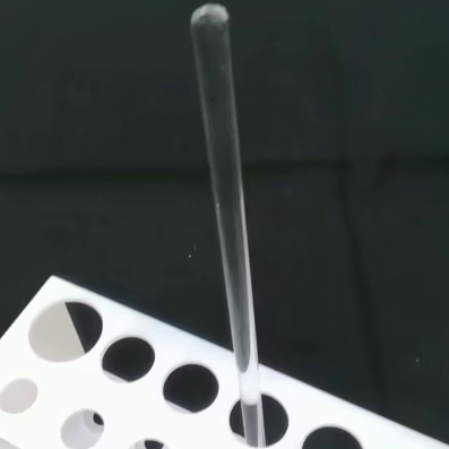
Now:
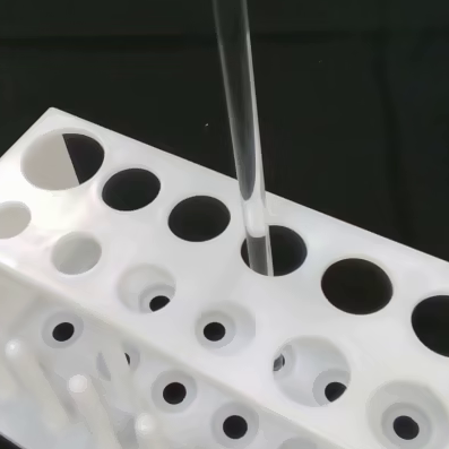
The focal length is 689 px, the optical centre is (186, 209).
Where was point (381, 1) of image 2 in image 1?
[342, 128]
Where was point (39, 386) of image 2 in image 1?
out of view
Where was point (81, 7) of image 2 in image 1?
[67, 136]
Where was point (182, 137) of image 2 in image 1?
[167, 268]
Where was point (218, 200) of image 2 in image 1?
[208, 370]
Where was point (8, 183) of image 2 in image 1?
[17, 357]
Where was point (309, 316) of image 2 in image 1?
out of view
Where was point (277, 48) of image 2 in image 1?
[250, 176]
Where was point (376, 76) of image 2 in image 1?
[340, 203]
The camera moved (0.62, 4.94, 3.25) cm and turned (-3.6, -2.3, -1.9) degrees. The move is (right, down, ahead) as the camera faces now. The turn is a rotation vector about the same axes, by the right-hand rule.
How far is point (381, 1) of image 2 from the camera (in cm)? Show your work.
In image 1: (342, 128)
Lens distortion: small
Corrected for the turn = (342, 128) rotated by (3.6, 2.3, 1.9) degrees = (376, 88)
Disparity in y = 88 − 1 = 87 px
Pixels from centre = 88 − 209 = -121 px
Depth = (focal length × move down − pixels from centre × move ahead) / disparity = (689 × 4.94 − (-121) × 3.25) / 87 = (3403.66 − (-393.25)) / 87 = 3796.91 / 87 = 43.6 cm
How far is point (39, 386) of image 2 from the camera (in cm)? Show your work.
In image 1: out of view, so can't triangulate
Estimated depth ≈ 25.3 cm
